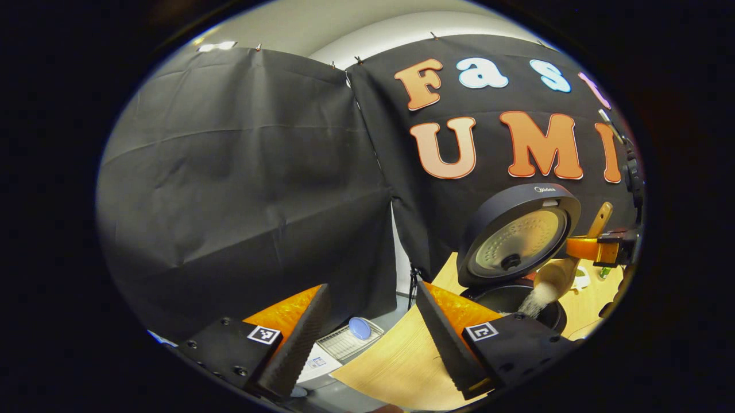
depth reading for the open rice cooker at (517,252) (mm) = 250
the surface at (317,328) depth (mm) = 100
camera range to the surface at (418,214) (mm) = 1045
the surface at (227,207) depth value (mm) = 408
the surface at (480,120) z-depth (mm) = 574
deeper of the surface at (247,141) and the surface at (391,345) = surface at (247,141)
